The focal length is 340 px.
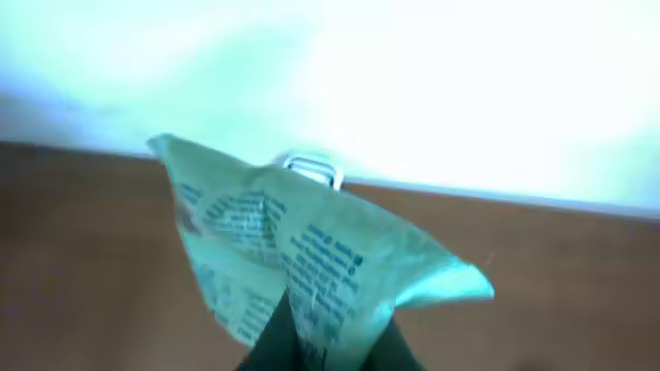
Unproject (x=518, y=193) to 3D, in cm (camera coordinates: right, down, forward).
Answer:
(29.2, 1.4, 50.8)

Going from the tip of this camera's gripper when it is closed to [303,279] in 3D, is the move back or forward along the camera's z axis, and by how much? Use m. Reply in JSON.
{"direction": "back", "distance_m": 0.021}

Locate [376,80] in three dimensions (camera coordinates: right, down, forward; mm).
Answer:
(59, -122, 395)

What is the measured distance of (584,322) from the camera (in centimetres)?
40.0

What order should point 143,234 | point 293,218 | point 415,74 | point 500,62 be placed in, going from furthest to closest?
point 143,234 > point 415,74 > point 500,62 > point 293,218

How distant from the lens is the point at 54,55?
46.7 cm

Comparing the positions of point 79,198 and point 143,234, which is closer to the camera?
point 143,234

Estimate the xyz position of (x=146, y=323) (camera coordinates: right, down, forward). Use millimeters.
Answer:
(-252, 194, 464)

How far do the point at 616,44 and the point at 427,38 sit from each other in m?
0.17

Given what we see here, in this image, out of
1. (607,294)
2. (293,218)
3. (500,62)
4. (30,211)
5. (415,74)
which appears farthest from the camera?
(30,211)

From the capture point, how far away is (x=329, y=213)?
0.259 feet

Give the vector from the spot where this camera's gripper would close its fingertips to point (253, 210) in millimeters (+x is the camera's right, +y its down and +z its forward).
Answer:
(-21, -27, 0)

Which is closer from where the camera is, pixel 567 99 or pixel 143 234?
pixel 567 99

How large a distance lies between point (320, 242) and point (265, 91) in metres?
0.41

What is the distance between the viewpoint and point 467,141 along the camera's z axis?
459mm

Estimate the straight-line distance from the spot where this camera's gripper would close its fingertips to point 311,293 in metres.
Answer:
0.03

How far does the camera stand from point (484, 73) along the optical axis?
356 millimetres

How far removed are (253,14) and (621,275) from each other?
542 mm

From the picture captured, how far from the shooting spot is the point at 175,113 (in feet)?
1.76

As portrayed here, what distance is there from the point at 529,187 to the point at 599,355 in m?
0.23

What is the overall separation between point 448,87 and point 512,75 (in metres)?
0.07

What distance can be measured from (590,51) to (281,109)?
0.35 m

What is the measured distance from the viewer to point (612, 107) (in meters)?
0.36

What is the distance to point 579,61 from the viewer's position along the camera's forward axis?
1.052ft

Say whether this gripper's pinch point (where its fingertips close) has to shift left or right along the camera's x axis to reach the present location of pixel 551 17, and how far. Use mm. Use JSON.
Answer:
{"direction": "right", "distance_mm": 196}

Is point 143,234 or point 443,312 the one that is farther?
point 143,234

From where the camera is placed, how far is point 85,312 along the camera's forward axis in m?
0.48
